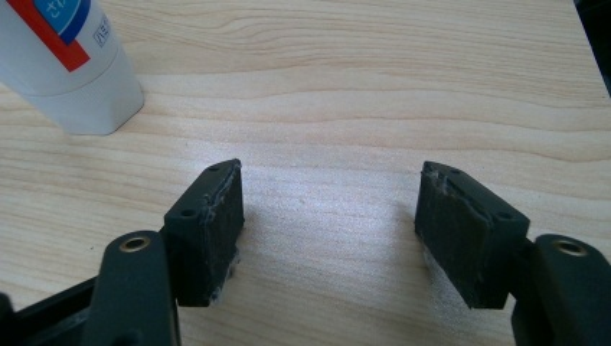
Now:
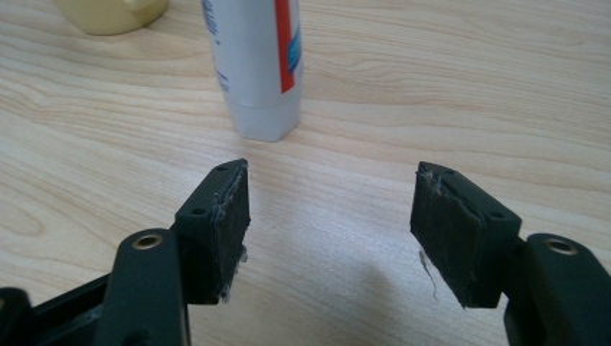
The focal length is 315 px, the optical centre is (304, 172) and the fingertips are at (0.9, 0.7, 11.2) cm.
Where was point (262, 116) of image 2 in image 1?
[62, 104]
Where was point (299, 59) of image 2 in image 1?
[83, 22]
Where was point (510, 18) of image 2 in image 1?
out of view
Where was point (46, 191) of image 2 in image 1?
out of view
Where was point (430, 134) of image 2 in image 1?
[305, 102]
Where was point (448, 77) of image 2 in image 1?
[335, 29]
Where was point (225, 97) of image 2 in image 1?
[6, 84]
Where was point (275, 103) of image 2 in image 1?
[70, 85]
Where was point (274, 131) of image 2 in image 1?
[99, 122]
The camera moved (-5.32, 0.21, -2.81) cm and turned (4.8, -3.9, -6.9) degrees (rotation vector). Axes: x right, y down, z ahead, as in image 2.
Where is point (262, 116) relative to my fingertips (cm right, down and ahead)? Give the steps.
Same point in image 1: (62, 104)
Lens distortion: small
Without the rotation = (62, 104) rotated by (-4.8, 3.9, 6.9) degrees = (106, 108)
Shift in x = 106 - 262 = -156 px
Pixels from centre = 106 - 304 = -198 px
Depth = (focal length * move right - pixels from centre * move ahead) / shift = (315 * (-5.32) - (-198) * (-2.81)) / (-156) = (-1675.8 - 556.38) / (-156) = -2232.18 / (-156) = 14.3 cm
Right of the camera = (x - centre x) * depth / focal length = (262 - 304) * 14.3 / 315 = -1.9 cm
Down from the camera = (y - centre y) * depth / focal length = (116 - 172) * 14.3 / 315 = -2.5 cm
From the fingertips = (right, down, depth) - fingertips = (-1.9, -2.5, 14.3) - (0.9, 0.7, 11.2) = (-2.8, -3.2, 3.1) cm
Between the fingers? no
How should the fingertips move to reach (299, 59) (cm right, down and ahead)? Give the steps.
Same point in image 1: (83, 22)
Lens distortion: small
Without the rotation = (83, 22) rotated by (-4.8, 3.9, 6.9) degrees = (137, 37)
Shift in x = 137 - 299 = -162 px
Pixels from centre = 137 - 304 = -167 px
Depth = (focal length * move right - pixels from centre * move ahead) / shift = (315 * (-5.32) - (-167) * (-2.81)) / (-162) = (-1675.8 - 469.27) / (-162) = -2145.07 / (-162) = 13.2 cm
Right of the camera = (x - centre x) * depth / focal length = (299 - 304) * 13.2 / 315 = -0.2 cm
Down from the camera = (y - centre y) * depth / focal length = (59 - 172) * 13.2 / 315 = -4.7 cm
From the fingertips = (right, down, depth) - fingertips = (-0.2, -4.7, 13.2) - (0.9, 0.7, 11.2) = (-1.1, -5.4, 2.0) cm
Between the fingers? no
